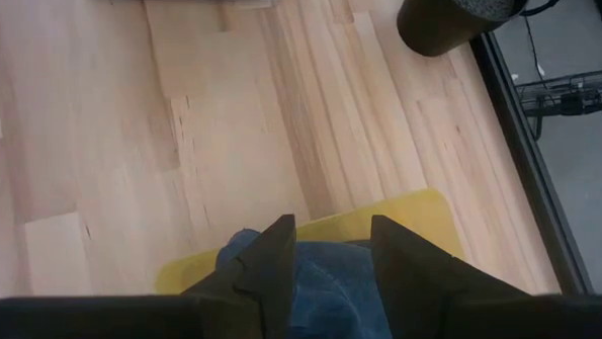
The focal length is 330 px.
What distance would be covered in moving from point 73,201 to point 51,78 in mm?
122

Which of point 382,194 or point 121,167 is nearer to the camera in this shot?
point 121,167

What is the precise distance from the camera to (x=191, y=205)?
1.035 feet

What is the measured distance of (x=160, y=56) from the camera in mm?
340

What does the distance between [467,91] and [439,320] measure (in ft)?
1.37

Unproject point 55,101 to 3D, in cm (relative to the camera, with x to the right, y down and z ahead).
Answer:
(-23.1, -6.4, 30.9)

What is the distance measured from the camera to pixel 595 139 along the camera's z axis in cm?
155.6

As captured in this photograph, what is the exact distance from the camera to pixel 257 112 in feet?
1.14

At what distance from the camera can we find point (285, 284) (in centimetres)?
8.3

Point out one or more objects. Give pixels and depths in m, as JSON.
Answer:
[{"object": "yellow tray", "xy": [410, 217], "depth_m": 0.363}, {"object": "blue hat", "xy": [324, 282], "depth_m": 0.240}]

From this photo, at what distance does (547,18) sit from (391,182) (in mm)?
1854

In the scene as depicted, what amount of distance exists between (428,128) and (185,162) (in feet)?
0.91

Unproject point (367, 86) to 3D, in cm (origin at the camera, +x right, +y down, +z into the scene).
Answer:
(7.9, -9.7, 38.5)

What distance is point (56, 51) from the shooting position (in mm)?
319

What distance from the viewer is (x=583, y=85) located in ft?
3.79

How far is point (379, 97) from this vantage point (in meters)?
0.39

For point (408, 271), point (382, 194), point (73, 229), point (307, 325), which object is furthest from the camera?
point (382, 194)

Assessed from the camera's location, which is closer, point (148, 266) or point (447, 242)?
point (148, 266)
